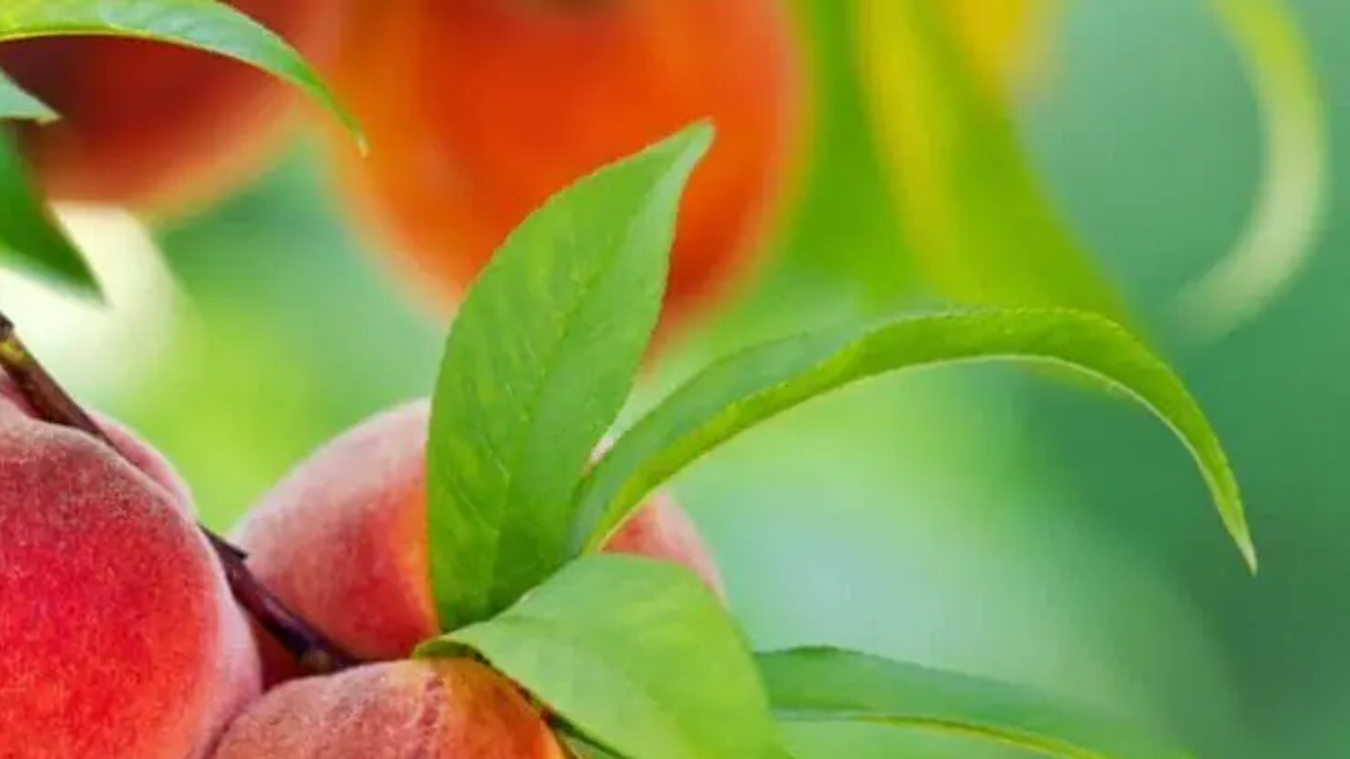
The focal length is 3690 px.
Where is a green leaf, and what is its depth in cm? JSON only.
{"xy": [874, 356], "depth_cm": 43.8}
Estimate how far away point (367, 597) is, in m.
0.50
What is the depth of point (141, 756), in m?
0.46
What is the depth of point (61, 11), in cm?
43.5
